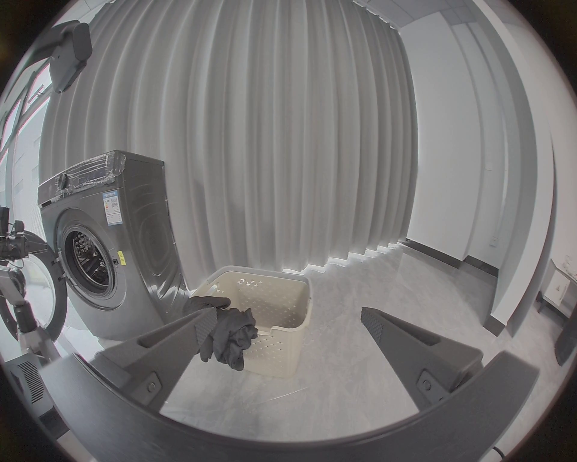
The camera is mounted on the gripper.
How far is point (x=229, y=258) from me, looking through this camera?
39.6 inches
How far off is point (x=166, y=281) from point (x=389, y=217)?
71.8 inches
Find the distance between point (x=389, y=217) and the camera.
55.1 inches
